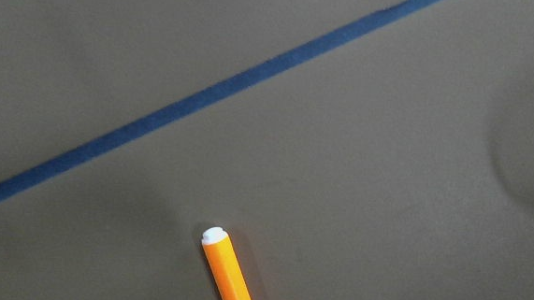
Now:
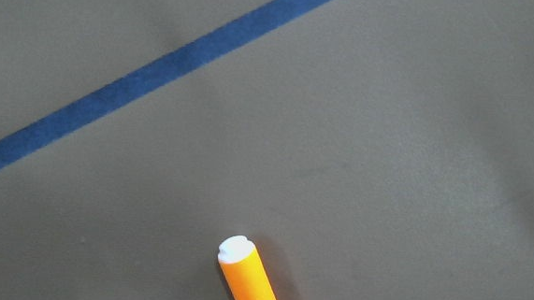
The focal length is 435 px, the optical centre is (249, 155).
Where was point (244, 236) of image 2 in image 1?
[220, 228]
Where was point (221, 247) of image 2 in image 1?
[204, 234]
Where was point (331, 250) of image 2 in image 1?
[282, 241]
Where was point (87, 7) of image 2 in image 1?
[122, 70]
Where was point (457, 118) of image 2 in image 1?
[369, 151]
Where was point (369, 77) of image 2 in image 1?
[309, 122]
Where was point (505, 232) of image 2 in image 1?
[405, 232]
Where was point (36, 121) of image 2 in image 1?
[83, 145]
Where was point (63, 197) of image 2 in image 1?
[97, 197]
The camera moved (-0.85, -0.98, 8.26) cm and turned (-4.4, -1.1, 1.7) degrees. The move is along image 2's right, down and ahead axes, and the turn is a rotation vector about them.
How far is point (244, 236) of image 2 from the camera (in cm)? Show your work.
Same point in image 1: (220, 228)
Lens distortion: small
Corrected for the turn = (220, 228) rotated by (4.4, 1.1, -1.7) degrees = (230, 195)
Shift in y = 195 - 236 = -41 px
Pixels from centre = 195 - 155 = 40 px
Depth = (focal length * move down - pixels from centre * move ahead) / shift = (435 * (-0.98) - 40 * 8.26) / (-41) = (-426.3 - 330.4) / (-41) = -756.7 / (-41) = 18.5 cm
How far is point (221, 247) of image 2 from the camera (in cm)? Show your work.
Same point in image 1: (204, 234)
Lens distortion: small
Corrected for the turn = (204, 234) rotated by (4.4, 1.1, -1.7) degrees = (215, 201)
Shift in y = 201 - 247 = -46 px
Pixels from centre = 201 - 155 = 46 px
Depth = (focal length * move down - pixels from centre * move ahead) / shift = (435 * (-0.98) - 46 * 8.26) / (-46) = (-426.3 - 379.96) / (-46) = -806.26 / (-46) = 17.5 cm
